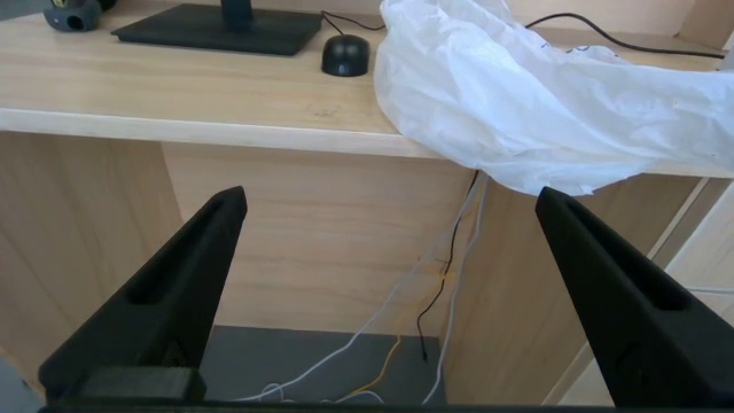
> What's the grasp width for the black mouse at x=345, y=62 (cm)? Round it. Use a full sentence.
The physical width of the black mouse at x=345, y=62 comes out to 5 centimetres.
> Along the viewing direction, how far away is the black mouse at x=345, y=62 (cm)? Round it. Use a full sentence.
Seen from the camera, the black mouse at x=345, y=62 lies at a depth of 39 centimetres.
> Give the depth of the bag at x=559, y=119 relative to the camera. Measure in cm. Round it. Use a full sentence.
The bag at x=559, y=119 appears at a camera distance of 22 centimetres.
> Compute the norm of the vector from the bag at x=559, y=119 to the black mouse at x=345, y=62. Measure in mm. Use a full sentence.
A straight line from the bag at x=559, y=119 to the black mouse at x=345, y=62 would be 244 millimetres long.
